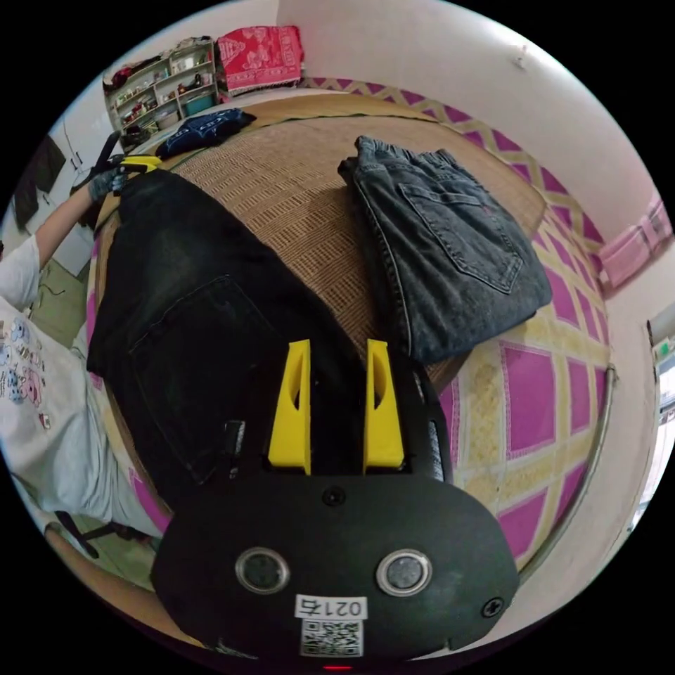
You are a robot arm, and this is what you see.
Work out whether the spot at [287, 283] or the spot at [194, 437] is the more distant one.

the spot at [287, 283]

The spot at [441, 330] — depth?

6.5 in

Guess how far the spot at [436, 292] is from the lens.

6.8 in

